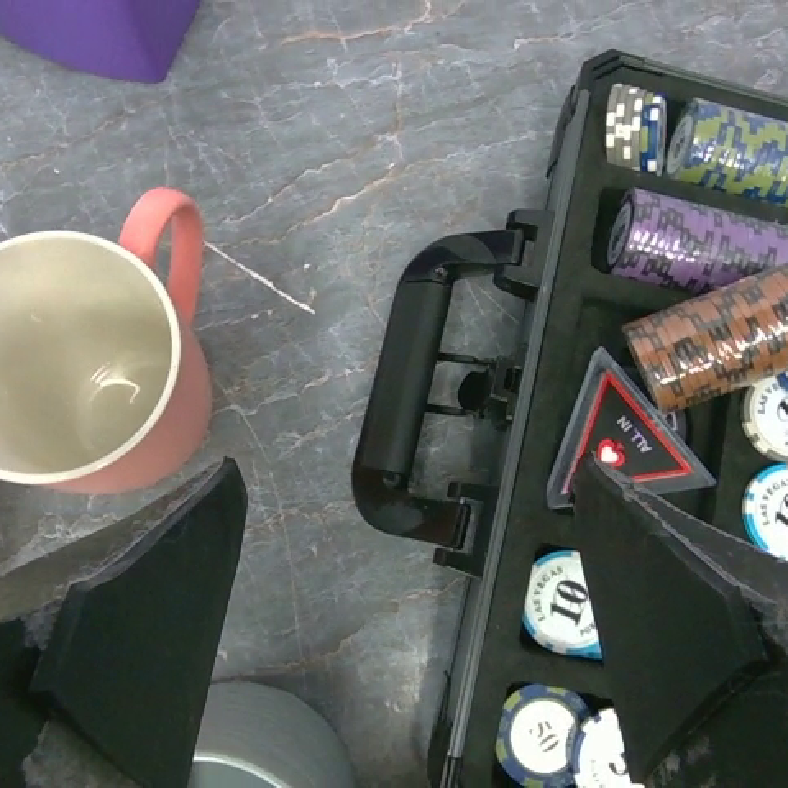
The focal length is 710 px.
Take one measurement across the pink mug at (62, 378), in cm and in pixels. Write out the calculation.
Actual size ≈ 8.5 cm
Opposite edges: (55, 232), (68, 490)
Size in the image = √((68 − 55)² + (490 − 232)²) = 258 px
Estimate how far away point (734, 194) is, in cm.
31.1
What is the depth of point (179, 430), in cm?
25.4
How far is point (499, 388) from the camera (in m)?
0.283
